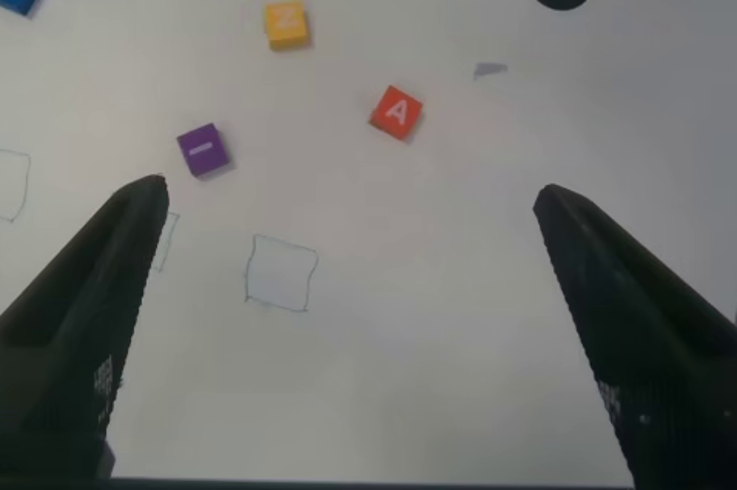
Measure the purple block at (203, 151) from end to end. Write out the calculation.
True size ~ 3.1 cm
Edge pixels: (195, 130), (211, 170)
Size in the image = sqrt((211 - 195)**2 + (170 - 130)**2) = 43 px
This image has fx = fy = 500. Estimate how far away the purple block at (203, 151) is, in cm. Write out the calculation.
Distance from the camera = focal length * true size / size in the image = 500 * 3.1 / 43 = 36.0 cm
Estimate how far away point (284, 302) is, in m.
0.376
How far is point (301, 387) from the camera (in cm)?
37.1
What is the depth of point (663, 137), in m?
0.410
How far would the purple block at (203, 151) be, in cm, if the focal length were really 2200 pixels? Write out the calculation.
Distance from the camera = focal length * true size / size in the image = 2200 * 3.1 / 43 = 158.6 cm
